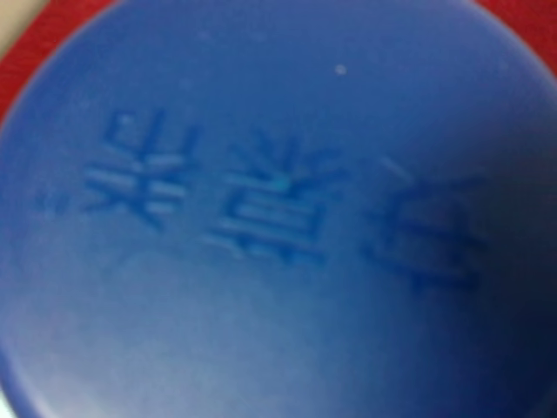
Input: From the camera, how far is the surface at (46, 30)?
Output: It's about 465 millimetres away.
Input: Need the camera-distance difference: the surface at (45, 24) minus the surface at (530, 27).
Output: 64 millimetres, approximately.
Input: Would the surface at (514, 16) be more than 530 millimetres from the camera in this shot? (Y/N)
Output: N.
